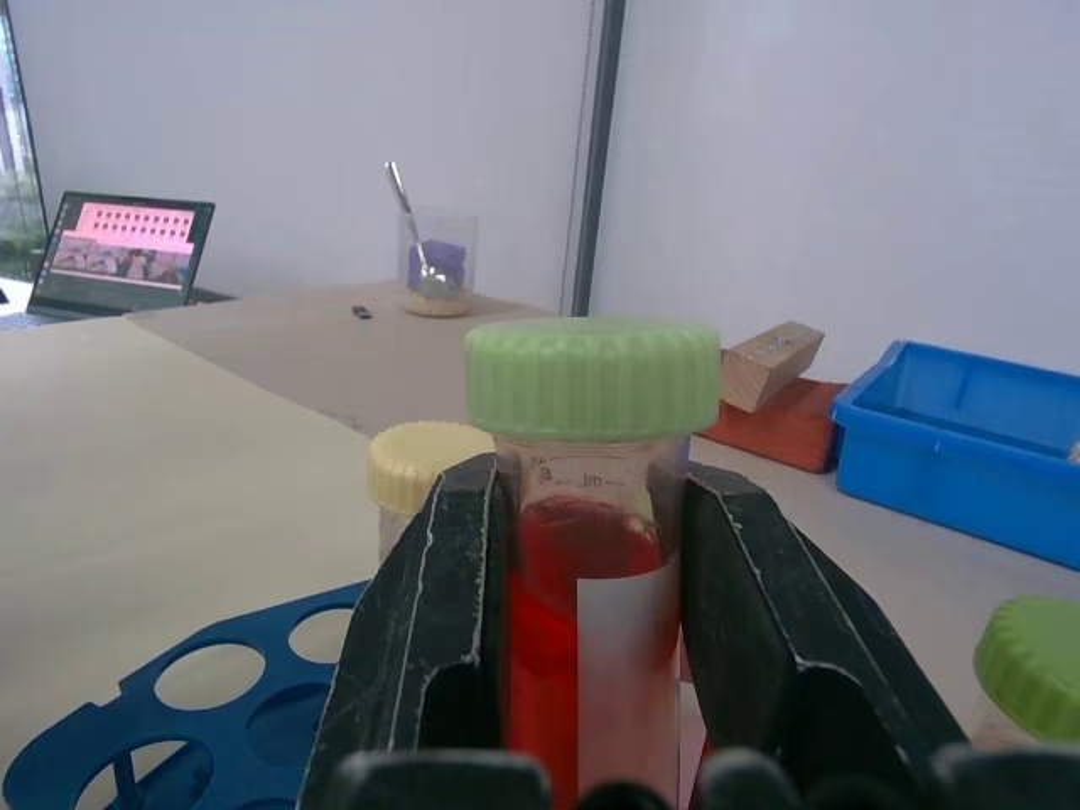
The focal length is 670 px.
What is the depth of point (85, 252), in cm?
100.8
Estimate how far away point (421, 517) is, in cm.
7.6
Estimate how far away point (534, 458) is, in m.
0.078
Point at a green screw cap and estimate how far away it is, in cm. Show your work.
Position in the image: (549, 378)
Edge pixels: (468, 379), (719, 379)
Apparent size = 719 - 468 = 251 px
Actual size ≈ 2.9 cm
Distance = focal length * actual size / apparent size = 670 * 2.9 / 251 = 7.7 cm
